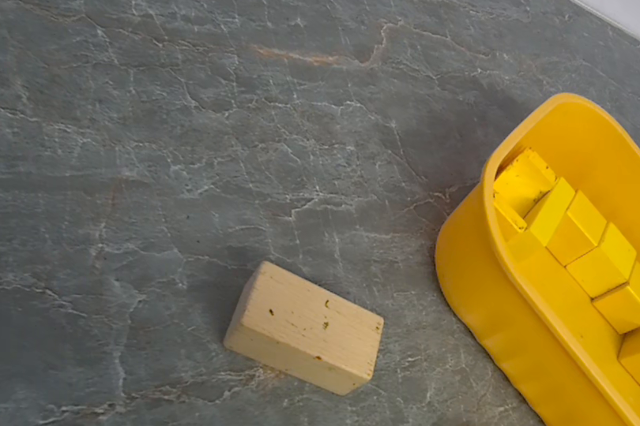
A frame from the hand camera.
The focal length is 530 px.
Guess how far the plain tan wooden block at [297, 329] is from the lens.
A) 4.6 inches
B) 8.6 inches
Answer: B
For my lab report, what is the width of the plain tan wooden block at [297, 329]?
A) 1.4 inches
B) 0.9 inches
Answer: A
How long is the plain tan wooden block at [297, 329] physically?
A) 1.5 inches
B) 4.0 inches
C) 6.7 inches
D) 2.4 inches
Answer: D
